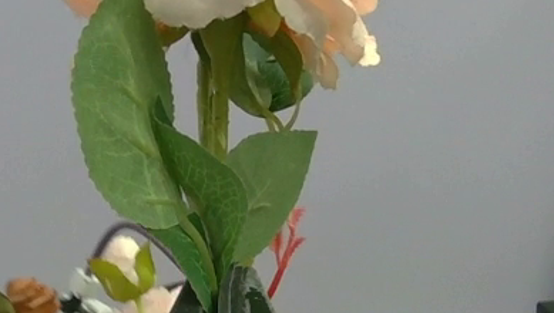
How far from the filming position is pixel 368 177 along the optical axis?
2.610ft

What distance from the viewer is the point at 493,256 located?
81.4cm

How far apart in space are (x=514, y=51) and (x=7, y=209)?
2.235 ft

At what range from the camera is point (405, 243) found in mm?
812

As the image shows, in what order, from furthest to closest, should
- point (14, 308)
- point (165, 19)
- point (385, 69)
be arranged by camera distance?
1. point (385, 69)
2. point (14, 308)
3. point (165, 19)

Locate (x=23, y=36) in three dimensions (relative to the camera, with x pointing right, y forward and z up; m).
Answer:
(-0.324, 0.771, 0.153)

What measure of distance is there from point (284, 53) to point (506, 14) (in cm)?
69.5

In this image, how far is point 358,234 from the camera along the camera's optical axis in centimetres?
81.0

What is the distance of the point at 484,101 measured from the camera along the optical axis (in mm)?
777

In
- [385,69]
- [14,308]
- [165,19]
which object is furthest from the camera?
[385,69]

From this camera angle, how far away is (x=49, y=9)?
76.5cm

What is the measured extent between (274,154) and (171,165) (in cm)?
2.4

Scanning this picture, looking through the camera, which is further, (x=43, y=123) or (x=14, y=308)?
(x=43, y=123)

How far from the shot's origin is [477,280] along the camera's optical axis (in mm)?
820

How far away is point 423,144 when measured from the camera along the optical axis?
0.79 metres

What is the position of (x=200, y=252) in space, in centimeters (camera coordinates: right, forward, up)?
(-1.6, 12.2, -1.9)

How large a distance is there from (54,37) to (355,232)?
46.0 centimetres

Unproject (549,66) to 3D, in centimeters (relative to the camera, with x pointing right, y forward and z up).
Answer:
(32.1, 76.9, 10.6)

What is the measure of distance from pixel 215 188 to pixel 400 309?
0.76 meters

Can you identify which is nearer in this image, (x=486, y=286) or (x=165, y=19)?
(x=165, y=19)

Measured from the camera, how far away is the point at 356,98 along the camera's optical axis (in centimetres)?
77.7

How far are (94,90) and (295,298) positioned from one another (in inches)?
29.30

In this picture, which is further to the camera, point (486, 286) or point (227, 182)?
point (486, 286)
